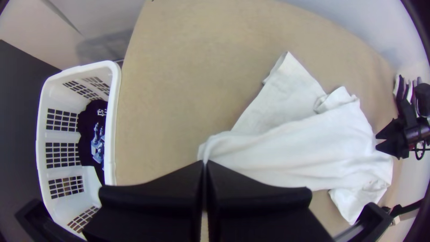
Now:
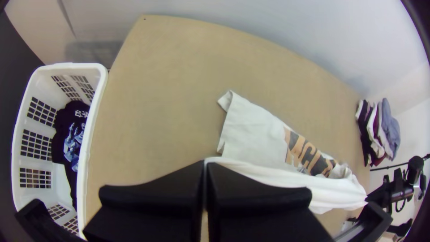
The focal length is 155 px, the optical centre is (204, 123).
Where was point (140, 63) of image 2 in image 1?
[156, 53]
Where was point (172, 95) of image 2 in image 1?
[199, 87]
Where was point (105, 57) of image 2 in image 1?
[120, 48]
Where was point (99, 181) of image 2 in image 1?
hidden
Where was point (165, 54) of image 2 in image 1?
[183, 39]
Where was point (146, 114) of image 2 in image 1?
[171, 114]
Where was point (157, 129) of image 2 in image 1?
[186, 130]
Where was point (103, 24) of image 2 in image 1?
[109, 16]
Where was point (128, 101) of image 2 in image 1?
[148, 100]
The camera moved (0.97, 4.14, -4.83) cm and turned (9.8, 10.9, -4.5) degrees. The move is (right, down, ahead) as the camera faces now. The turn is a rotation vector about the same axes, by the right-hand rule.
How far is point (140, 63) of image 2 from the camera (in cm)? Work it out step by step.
Same point in image 1: (156, 53)
Lens distortion: too large to triangulate
Estimated depth: about 33.4 cm
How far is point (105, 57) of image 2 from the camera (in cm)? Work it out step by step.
Same point in image 1: (120, 48)
Lens distortion: too large to triangulate
Estimated depth: about 63.5 cm
